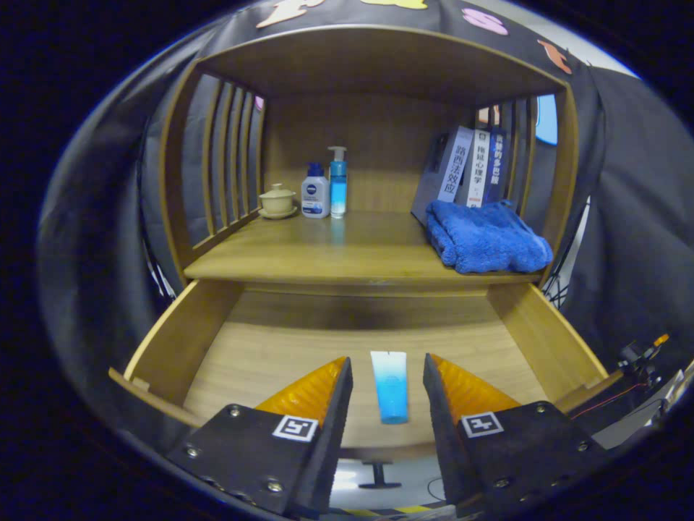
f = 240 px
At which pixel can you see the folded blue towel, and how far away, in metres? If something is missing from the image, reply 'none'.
(485, 238), 0.26 m
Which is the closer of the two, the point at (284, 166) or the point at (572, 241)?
the point at (284, 166)
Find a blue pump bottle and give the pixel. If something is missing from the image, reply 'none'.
(337, 182)
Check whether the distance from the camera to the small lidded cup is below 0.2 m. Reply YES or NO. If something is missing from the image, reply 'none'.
NO
